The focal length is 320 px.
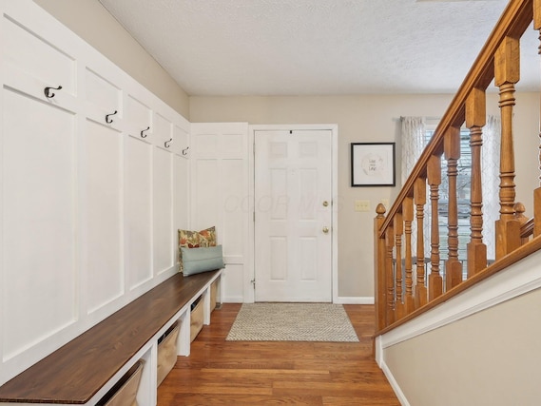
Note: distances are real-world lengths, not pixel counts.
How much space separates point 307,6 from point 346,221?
2246 millimetres

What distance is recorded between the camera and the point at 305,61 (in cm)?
274

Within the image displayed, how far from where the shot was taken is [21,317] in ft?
4.44

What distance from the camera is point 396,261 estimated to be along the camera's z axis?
192 centimetres

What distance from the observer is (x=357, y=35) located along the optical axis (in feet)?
7.57

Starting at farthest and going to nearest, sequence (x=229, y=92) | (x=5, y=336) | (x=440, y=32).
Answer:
(x=229, y=92)
(x=440, y=32)
(x=5, y=336)

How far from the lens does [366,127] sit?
11.7 feet

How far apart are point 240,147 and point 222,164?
0.87 ft

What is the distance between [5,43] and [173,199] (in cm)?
190

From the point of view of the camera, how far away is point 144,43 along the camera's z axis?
8.07ft

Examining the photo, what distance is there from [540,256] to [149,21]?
2447mm

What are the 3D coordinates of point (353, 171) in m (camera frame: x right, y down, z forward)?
(0.93, -0.35, 3.55)

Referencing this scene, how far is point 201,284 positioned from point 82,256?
47.7 inches

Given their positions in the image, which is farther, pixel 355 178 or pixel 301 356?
pixel 355 178

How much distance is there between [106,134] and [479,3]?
241cm

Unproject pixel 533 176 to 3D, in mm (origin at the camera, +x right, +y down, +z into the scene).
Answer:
(2901, -293, 3404)

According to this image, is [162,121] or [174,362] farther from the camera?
[162,121]

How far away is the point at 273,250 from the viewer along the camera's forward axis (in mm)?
3672

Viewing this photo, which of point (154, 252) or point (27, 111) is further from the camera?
point (154, 252)

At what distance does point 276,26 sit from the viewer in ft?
7.22

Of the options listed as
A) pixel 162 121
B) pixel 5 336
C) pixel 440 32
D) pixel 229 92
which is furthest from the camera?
pixel 229 92

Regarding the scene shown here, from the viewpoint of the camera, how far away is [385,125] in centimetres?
354

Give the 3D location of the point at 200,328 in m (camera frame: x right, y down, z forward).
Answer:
(-0.61, 1.09, 2.81)
